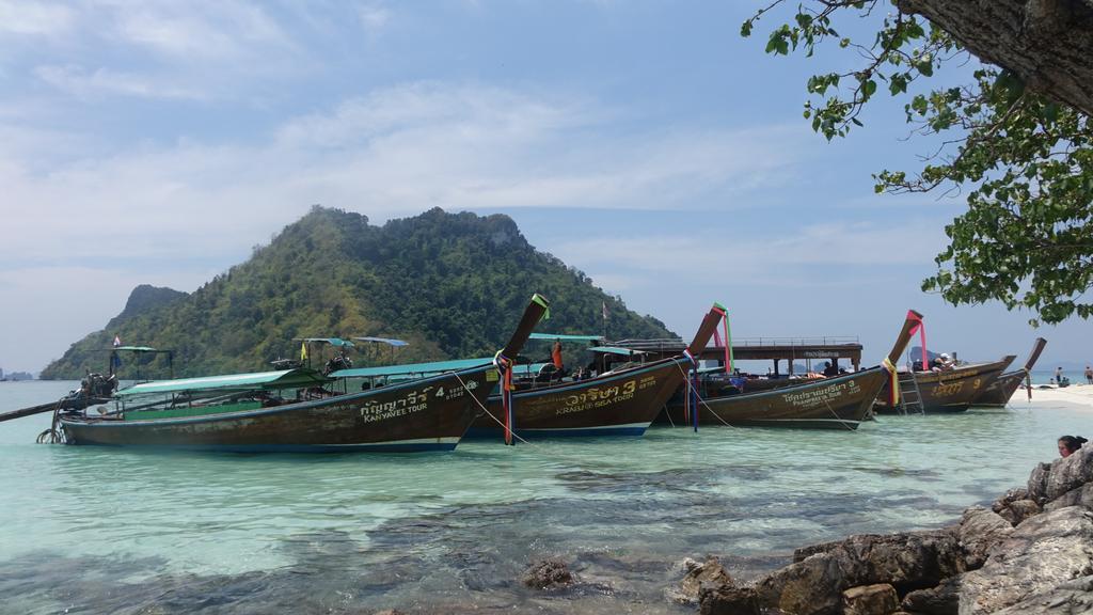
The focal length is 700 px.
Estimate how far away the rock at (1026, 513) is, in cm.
589.8
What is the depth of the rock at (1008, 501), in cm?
673.0
